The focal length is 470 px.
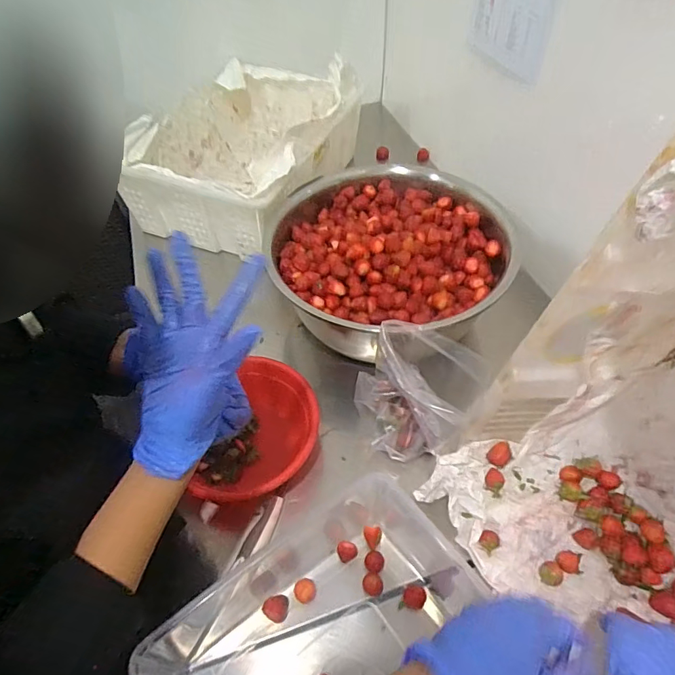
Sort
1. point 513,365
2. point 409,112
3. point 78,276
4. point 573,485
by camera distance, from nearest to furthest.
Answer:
point 78,276, point 513,365, point 573,485, point 409,112

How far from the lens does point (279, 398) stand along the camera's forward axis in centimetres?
68.0

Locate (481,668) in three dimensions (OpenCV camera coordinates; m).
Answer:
(0.091, 0.210, 0.300)

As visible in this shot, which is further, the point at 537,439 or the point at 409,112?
the point at 409,112

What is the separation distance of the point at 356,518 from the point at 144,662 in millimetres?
272

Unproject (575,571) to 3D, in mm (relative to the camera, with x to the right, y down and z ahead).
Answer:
(262, 257, 521)

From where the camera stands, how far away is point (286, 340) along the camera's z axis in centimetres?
90.0

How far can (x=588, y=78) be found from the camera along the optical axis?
2.074ft

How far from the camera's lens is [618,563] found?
0.526 m

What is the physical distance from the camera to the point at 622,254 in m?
0.377

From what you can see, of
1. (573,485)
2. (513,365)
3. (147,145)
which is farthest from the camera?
(147,145)

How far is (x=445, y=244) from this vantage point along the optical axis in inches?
30.16

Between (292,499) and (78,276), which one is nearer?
(78,276)

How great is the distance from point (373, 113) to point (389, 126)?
2.79 inches

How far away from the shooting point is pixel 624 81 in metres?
0.582

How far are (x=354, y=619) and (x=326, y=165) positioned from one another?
31.85 inches

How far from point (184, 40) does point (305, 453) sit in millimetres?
937

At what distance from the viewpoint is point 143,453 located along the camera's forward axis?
1.170 ft

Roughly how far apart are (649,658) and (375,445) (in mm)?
338

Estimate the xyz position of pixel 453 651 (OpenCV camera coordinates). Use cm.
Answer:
(7.6, 20.6, 31.2)

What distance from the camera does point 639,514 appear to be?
0.537m

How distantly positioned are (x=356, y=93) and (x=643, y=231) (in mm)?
811

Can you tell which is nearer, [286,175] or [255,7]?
[286,175]
